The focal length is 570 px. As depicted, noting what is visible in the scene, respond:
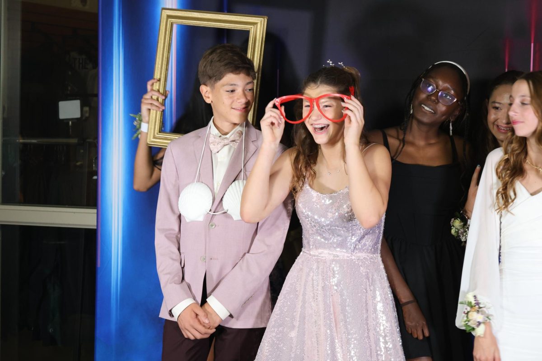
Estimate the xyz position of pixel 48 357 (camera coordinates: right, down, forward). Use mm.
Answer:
(-1545, 1228, 3949)

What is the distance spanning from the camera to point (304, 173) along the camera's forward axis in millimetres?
2379

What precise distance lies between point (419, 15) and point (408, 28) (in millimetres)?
91

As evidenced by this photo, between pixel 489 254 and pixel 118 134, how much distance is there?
6.98 feet

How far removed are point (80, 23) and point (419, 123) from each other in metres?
2.45

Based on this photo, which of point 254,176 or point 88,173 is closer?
point 254,176

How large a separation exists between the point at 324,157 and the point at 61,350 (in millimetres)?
2632

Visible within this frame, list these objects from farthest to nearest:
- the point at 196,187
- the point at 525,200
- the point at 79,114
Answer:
the point at 79,114
the point at 196,187
the point at 525,200

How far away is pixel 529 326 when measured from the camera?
6.74 ft

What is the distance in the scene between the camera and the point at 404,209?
279cm

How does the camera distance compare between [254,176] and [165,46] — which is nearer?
[254,176]

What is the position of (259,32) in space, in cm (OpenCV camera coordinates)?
(-6, -79, 302)

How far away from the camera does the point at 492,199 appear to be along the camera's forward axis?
2.16m

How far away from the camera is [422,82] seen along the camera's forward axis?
2.83m

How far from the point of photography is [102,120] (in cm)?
329

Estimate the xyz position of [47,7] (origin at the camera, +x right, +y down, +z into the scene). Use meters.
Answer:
(-1.54, -1.19, 3.92)

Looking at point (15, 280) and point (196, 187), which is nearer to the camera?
point (196, 187)

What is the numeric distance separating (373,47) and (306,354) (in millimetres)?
1795

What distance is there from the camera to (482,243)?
216 cm

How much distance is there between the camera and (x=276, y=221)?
2.58m

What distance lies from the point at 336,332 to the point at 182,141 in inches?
46.7

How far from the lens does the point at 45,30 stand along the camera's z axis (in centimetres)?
394

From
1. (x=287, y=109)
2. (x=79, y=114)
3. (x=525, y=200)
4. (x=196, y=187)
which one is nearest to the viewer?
(x=525, y=200)
